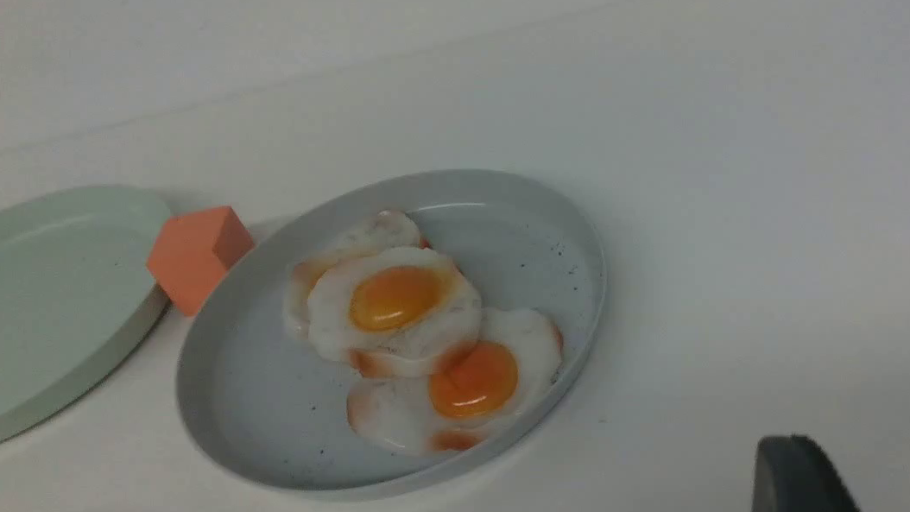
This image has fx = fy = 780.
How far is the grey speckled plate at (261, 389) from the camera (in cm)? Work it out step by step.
Physical size ≈ 18.5 cm
Opposite edges: (180, 410), (604, 264)
Size in the image = sqrt((604 - 180)^2 + (410 - 264)^2) = 448 px
Depth = focal length * physical size / size in the image = 780 * 18.5 / 448 = 32.2 cm
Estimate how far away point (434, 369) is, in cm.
30.9
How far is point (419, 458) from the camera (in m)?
0.297
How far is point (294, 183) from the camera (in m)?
0.462
